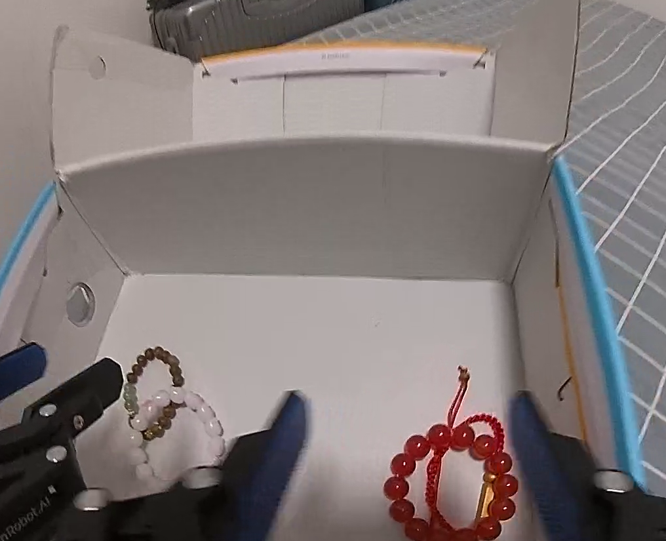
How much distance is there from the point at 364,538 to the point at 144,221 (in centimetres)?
25.5

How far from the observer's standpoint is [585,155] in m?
0.387

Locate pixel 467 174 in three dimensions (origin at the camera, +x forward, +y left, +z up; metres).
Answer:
(0.208, -0.072, 0.053)

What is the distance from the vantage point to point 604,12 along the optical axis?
26.78 inches

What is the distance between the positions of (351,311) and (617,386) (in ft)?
0.623

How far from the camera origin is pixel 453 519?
186mm

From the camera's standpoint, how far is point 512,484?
0.592ft

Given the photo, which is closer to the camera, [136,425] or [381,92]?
[136,425]

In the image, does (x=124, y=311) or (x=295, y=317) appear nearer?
(x=295, y=317)

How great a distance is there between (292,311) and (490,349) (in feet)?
0.459

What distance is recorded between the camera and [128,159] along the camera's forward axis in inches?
9.15

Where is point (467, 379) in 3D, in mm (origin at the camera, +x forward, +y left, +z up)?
(235, -82, -68)

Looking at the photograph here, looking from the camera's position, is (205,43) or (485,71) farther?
(205,43)

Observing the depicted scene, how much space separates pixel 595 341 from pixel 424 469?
0.127 metres

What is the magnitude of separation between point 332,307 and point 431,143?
0.135 meters

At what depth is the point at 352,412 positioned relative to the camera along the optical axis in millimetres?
236

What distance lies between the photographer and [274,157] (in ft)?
0.724

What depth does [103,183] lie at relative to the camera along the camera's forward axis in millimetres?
248

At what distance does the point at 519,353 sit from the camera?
24.0 cm

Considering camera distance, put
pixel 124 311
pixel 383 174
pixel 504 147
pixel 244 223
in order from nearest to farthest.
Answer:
pixel 504 147, pixel 383 174, pixel 244 223, pixel 124 311

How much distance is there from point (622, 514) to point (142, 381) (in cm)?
29.5

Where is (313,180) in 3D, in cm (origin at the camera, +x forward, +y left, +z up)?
(23.0, 1.3, 5.2)

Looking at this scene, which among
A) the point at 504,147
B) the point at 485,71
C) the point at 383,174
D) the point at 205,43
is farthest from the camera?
the point at 205,43
